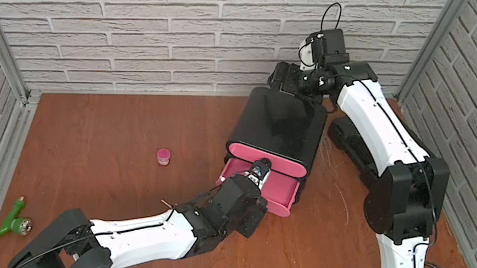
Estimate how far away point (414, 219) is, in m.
0.603
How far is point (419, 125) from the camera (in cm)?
119.3
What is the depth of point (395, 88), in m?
1.248
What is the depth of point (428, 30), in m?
1.088
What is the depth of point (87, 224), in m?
0.500
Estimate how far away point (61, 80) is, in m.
1.233
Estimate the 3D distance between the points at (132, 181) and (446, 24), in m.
0.913
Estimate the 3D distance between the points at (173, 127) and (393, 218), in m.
0.663
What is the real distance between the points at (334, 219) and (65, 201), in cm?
67.0
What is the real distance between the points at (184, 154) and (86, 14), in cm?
45.8
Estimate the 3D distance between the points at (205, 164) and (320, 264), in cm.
37.5
